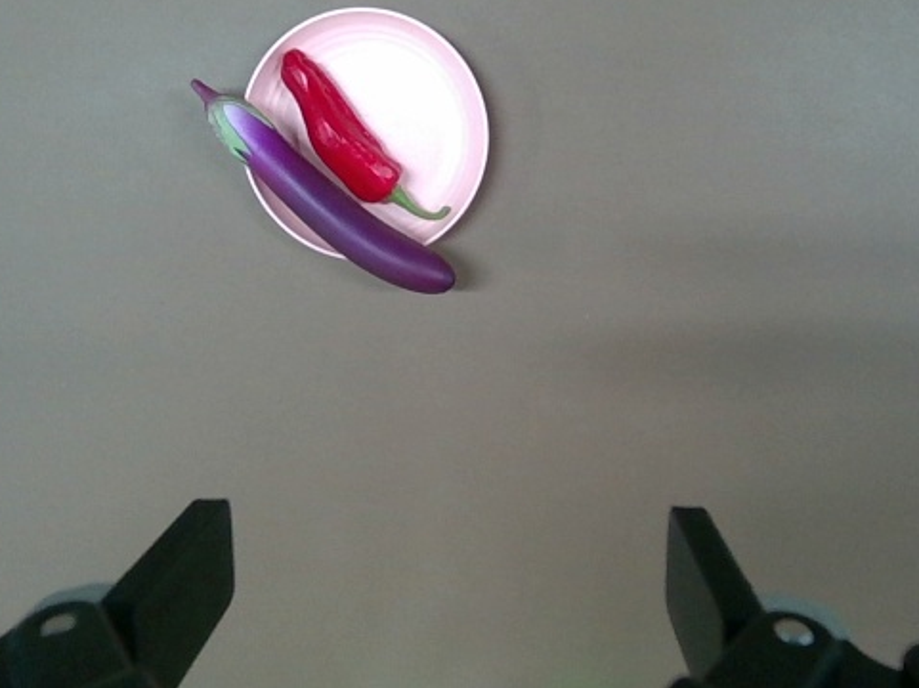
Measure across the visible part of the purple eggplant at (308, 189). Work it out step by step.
Real span ≈ 22.5 cm
Opposite edges: (204, 106), (439, 294)
Apparent span = sqrt((439 - 204)^2 + (294 - 106)^2) = 301 px
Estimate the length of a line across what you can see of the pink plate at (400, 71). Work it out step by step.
Real span ≈ 18.8 cm
Opposite edges: (295, 28), (478, 185)
Apparent span = sqrt((478 - 295)^2 + (185 - 28)^2) = 241 px
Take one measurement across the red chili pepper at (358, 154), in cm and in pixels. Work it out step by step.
Real span ≈ 15.1 cm
Opposite edges: (281, 68), (411, 213)
Apparent span = sqrt((411 - 281)^2 + (213 - 68)^2) = 195 px
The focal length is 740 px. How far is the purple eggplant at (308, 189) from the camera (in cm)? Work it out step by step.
Distance from the camera = focal length * real span / apparent span = 740 * 22.5 / 301 = 55.3 cm
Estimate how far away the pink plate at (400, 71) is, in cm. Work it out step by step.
Distance from the camera = focal length * real span / apparent span = 740 * 18.8 / 241 = 57.7 cm
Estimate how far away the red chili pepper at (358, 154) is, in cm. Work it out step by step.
Distance from the camera = focal length * real span / apparent span = 740 * 15.1 / 195 = 57.3 cm
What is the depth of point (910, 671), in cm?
9.7
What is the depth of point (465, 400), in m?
0.643
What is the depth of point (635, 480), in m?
0.650
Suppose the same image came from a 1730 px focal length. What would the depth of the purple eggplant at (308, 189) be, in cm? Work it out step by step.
Distance from the camera = focal length * real span / apparent span = 1730 * 22.5 / 301 = 129.3 cm
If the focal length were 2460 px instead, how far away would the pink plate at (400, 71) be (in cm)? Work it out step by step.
Distance from the camera = focal length * real span / apparent span = 2460 * 18.8 / 241 = 191.9 cm
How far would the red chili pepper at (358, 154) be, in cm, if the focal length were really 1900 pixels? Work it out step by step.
Distance from the camera = focal length * real span / apparent span = 1900 * 15.1 / 195 = 147.1 cm
